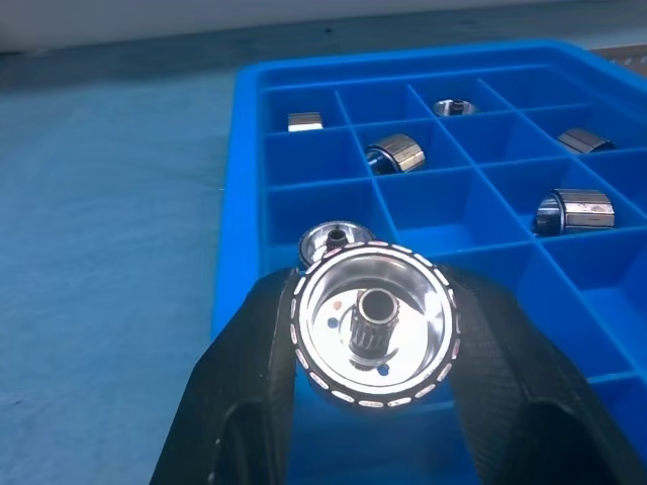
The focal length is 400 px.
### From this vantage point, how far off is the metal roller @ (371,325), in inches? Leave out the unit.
3.1

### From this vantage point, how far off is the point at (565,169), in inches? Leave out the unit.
8.0

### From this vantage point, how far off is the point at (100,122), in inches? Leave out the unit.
14.3

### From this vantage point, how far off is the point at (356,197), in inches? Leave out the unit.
7.8

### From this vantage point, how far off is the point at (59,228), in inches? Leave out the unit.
9.8

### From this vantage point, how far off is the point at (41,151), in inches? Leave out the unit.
13.0

